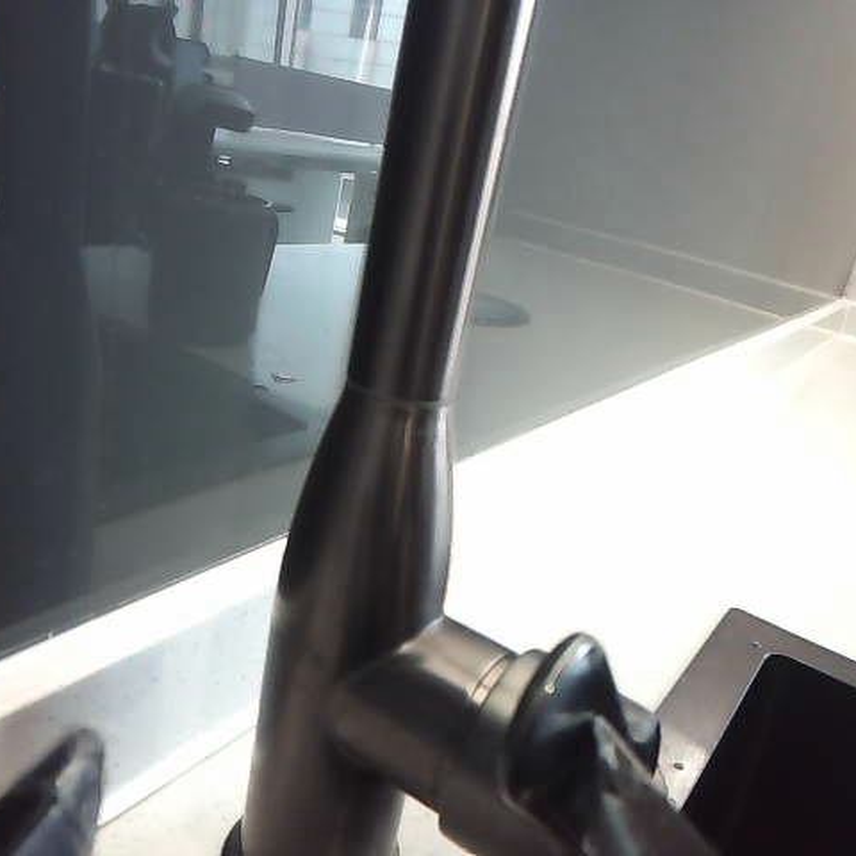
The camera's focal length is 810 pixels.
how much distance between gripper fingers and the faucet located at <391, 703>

8.4 centimeters.

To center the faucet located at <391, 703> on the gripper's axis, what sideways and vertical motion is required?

0.2 centimeters right, 5.8 centimeters down.

